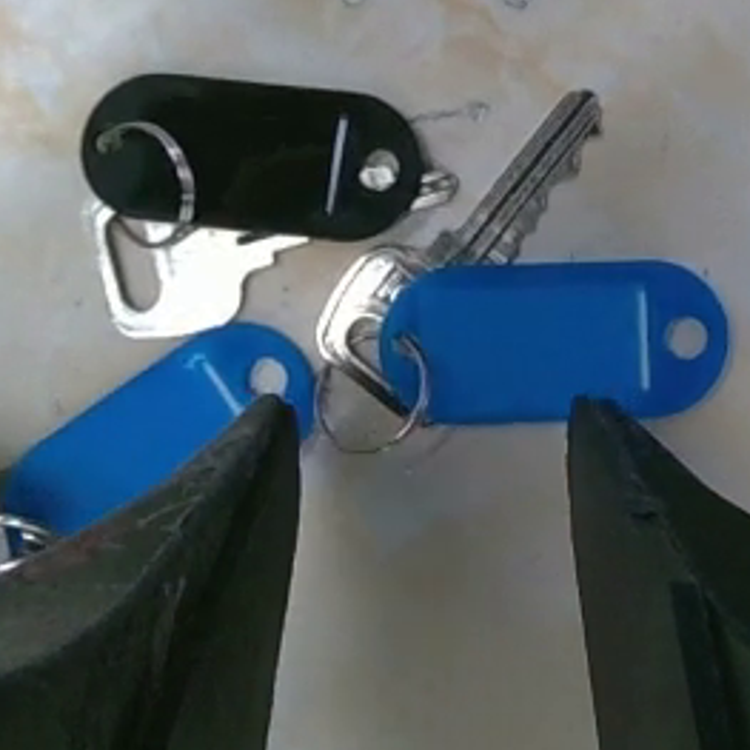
### Would the silver key at [503, 221] appear on the right or left if this photo were shown unmirrored?
right

### If the silver key at [503, 221] were pushed directly away from the centre of the photo, which way would it move in the image, right or left?
right

